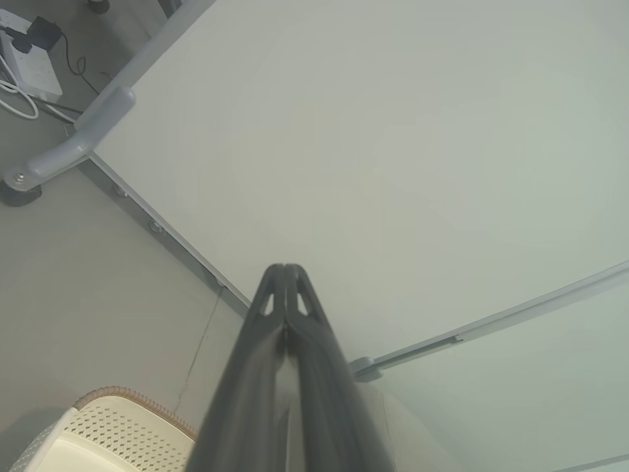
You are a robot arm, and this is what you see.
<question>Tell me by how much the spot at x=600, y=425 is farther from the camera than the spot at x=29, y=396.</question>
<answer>29.3 inches</answer>
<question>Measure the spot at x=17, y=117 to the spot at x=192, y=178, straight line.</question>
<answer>15.5 inches</answer>
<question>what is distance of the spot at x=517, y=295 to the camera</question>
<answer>34.3 inches</answer>
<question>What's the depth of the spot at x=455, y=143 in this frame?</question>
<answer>25.6 inches</answer>
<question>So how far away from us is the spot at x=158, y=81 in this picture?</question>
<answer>23.1 inches</answer>
